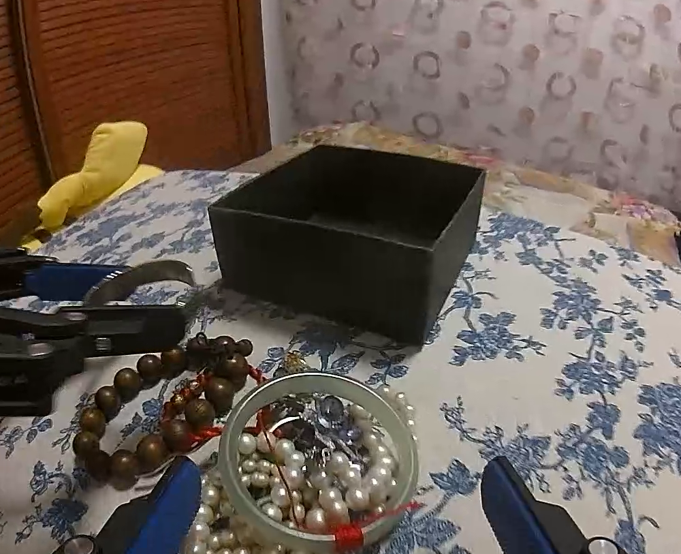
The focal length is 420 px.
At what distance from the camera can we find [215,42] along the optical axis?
110.8cm

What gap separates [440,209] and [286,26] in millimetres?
2215

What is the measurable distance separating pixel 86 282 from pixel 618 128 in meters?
2.13

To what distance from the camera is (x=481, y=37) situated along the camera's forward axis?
5.502 feet

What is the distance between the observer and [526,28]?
156.4 centimetres

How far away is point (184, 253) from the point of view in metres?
0.30

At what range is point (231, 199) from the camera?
248 mm

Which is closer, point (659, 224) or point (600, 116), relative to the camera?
point (659, 224)

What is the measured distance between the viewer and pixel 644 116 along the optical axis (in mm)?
1480

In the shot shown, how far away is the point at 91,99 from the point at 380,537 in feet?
3.35

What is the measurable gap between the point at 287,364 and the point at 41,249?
31.9 centimetres

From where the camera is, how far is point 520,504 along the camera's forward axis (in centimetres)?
8.0

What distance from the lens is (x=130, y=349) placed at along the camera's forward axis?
133 millimetres

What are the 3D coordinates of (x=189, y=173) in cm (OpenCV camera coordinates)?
(-17.5, -12.7, 46.3)

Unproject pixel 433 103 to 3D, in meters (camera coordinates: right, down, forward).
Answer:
(0.455, -0.887, 1.952)

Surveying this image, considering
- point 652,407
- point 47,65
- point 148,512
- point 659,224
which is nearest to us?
point 148,512

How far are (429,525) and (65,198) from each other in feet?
2.17

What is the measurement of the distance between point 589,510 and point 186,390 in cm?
18.4

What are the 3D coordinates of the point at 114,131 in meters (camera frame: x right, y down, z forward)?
(-0.369, -0.257, 0.598)

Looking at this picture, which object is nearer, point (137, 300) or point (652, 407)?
point (652, 407)

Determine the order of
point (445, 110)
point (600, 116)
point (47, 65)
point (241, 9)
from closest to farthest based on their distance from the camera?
point (47, 65)
point (241, 9)
point (600, 116)
point (445, 110)

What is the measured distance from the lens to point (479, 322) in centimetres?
22.3

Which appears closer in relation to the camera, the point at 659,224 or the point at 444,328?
the point at 444,328
